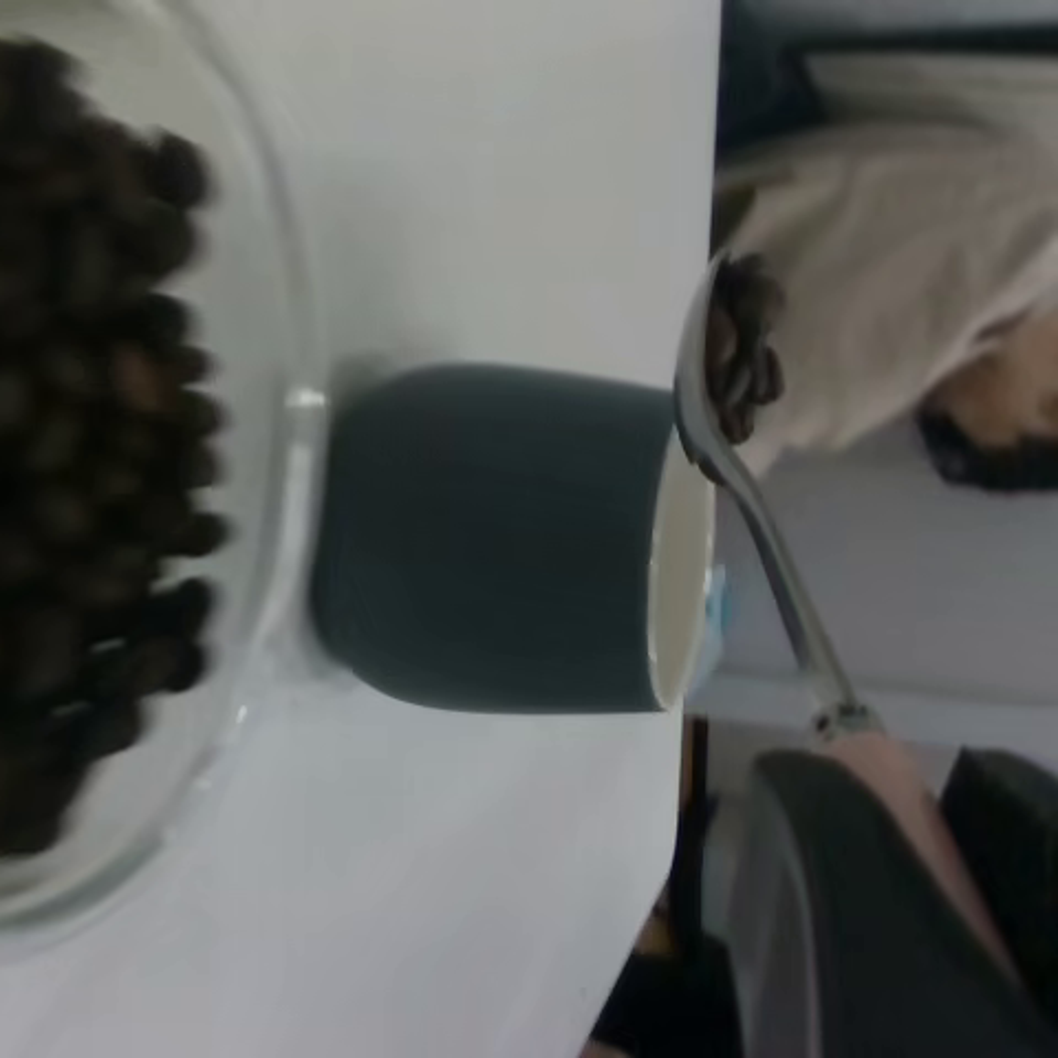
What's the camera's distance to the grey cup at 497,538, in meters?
0.321
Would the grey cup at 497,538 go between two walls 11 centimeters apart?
Yes
